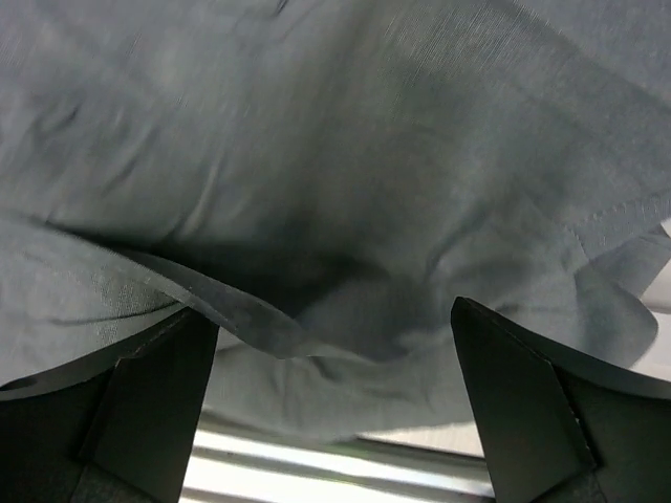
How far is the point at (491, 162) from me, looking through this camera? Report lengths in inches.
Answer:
Estimated at 5.4 inches.
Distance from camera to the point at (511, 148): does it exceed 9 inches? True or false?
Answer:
false
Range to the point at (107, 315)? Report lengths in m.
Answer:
The depth is 0.136 metres.
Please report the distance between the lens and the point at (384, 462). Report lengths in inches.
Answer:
It's 10.2 inches away.
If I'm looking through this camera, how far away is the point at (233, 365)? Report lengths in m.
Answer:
Somewhere near 0.172 metres.
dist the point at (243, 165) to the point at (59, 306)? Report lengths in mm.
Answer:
Looks like 78 millimetres.
